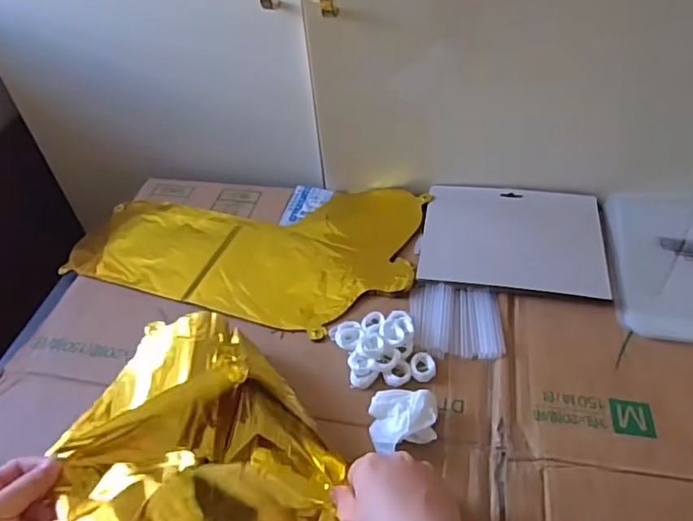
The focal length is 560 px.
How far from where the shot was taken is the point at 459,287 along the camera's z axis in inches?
23.09

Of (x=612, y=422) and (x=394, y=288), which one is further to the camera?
(x=394, y=288)

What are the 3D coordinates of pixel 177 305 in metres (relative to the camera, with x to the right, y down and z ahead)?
(-0.181, 0.048, 0.601)

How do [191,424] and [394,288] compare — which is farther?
[394,288]

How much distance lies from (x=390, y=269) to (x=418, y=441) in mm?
206

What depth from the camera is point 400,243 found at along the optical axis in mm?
639

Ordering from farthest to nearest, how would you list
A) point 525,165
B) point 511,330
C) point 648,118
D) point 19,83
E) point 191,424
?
point 19,83 > point 525,165 > point 648,118 > point 511,330 > point 191,424

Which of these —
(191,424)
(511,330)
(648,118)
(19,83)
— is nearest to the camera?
(191,424)

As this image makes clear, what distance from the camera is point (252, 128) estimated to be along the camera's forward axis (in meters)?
1.04

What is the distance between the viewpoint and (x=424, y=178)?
0.74 m

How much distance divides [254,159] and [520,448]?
773 millimetres

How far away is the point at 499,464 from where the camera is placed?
45.8 cm

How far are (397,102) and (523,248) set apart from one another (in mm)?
252

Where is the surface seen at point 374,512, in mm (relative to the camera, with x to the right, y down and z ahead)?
(19, 168, 374)

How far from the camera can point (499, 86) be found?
0.69 m

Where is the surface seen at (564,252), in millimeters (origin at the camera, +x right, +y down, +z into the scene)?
(237, -8, 611)

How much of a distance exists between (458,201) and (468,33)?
201mm

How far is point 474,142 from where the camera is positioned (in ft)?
2.36

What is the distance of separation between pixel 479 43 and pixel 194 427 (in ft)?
1.75

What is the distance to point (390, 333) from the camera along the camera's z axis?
0.53 metres

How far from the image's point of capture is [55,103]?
2.846 ft

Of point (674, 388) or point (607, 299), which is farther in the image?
point (607, 299)

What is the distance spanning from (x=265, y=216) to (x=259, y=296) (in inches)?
5.56
